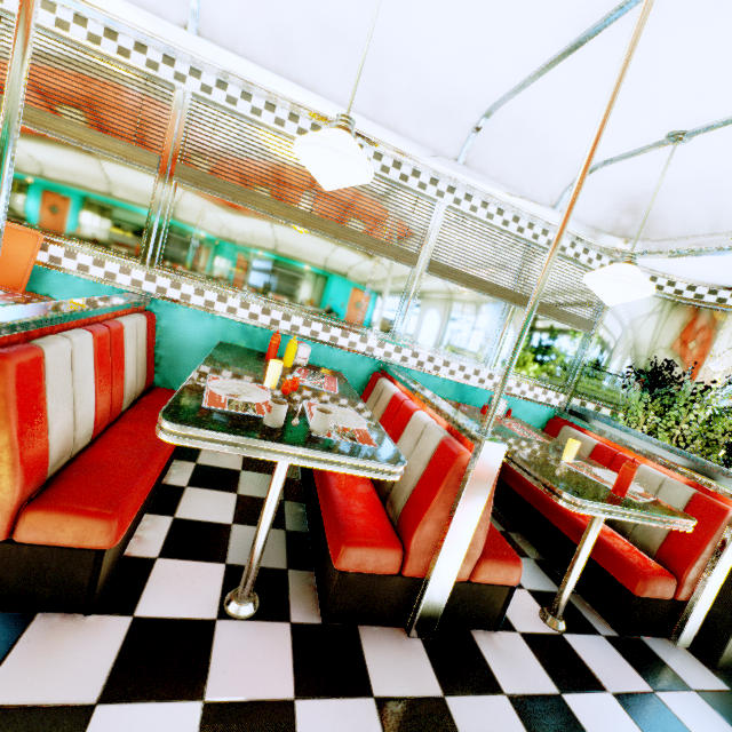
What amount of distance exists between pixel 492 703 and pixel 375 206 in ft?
10.3

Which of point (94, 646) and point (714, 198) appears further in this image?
point (714, 198)

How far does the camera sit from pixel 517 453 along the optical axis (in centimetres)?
235

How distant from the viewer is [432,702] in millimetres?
1561

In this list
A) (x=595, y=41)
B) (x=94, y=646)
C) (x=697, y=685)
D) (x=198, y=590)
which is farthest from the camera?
(x=697, y=685)

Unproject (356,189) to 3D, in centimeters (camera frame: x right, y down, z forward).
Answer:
(-8, -137, 283)

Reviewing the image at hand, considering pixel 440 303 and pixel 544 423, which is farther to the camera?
pixel 544 423

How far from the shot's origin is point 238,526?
225 centimetres

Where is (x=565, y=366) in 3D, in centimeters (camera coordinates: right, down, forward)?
(206, 1, 378)

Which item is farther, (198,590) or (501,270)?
(501,270)

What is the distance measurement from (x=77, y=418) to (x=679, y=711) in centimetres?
337

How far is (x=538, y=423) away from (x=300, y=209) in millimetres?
3091

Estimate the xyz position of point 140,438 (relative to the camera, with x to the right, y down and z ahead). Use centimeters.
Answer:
(-123, 39, 199)

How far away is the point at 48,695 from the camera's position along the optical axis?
119 centimetres

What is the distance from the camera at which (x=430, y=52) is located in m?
2.27

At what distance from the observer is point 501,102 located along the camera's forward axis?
2482mm

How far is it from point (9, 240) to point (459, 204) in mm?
3215

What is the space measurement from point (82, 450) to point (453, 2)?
2933 millimetres

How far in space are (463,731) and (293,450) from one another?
1.35 metres

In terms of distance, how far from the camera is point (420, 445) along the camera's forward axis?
2.06 m

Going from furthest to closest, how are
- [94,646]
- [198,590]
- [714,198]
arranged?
1. [714,198]
2. [198,590]
3. [94,646]

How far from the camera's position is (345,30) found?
229 cm

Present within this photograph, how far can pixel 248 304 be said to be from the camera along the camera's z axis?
9.39 ft
